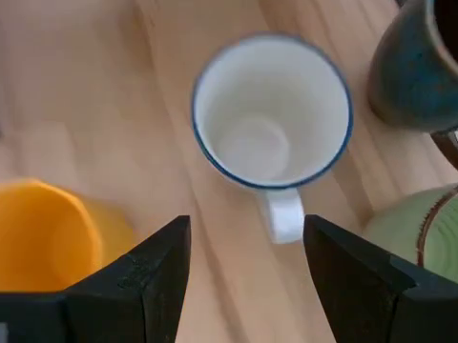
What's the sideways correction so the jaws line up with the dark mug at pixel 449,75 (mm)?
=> Right by 112 millimetres
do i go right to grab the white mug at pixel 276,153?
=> Yes
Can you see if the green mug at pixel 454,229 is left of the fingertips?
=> No
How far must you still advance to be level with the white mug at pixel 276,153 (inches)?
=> Approximately 6.2 inches
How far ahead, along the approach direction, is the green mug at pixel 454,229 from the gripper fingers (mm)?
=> Approximately 96 millimetres
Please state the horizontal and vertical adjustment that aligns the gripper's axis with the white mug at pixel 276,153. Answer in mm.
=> Right by 36 millimetres / down by 22 millimetres
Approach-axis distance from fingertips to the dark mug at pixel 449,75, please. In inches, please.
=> Approximately 3.0 inches
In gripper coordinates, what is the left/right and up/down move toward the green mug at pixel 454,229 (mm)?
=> Right by 157 millimetres / down by 59 millimetres
